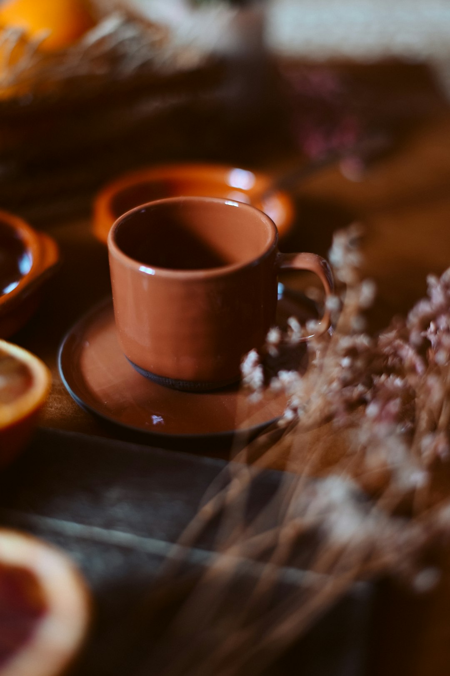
<question>Actual length of the mug rim near (x=198, y=271), please.</question>
<answer>about 80 mm</answer>
<question>When you look at this picture and think about how far things are from the camera, which would you say is nearer, the mug rim near (x=198, y=271) or the brown ceramic bowl near (x=189, y=187)?</question>
<answer>the mug rim</answer>
<question>From the terracotta dish near (x=154, y=400), how far is the mug rim near (x=198, y=271)?</question>
<answer>about 79 mm</answer>
<question>What's the actual width across the brown ceramic mug near (x=197, y=286)?</question>
<answer>about 98 mm</answer>
